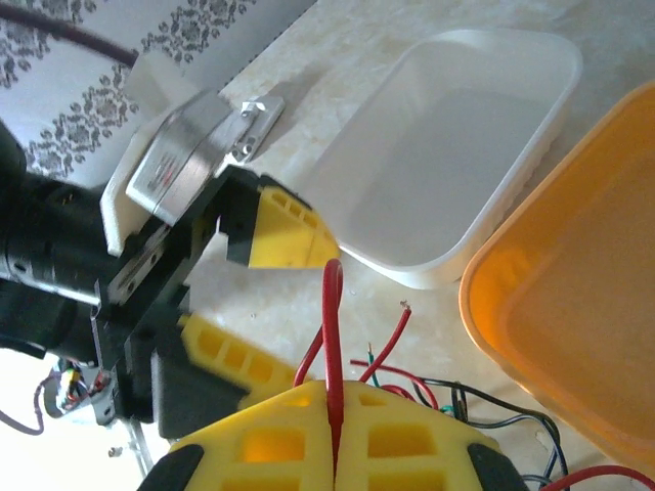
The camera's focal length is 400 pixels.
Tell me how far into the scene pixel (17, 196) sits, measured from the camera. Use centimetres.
about 17.4 centimetres
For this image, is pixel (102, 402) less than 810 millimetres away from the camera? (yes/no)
yes
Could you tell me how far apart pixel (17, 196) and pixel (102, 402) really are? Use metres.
about 0.324 metres
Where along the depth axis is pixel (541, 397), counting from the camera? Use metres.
about 0.221 metres
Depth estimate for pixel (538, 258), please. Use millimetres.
about 308 millimetres
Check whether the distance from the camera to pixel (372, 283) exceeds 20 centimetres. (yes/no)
yes
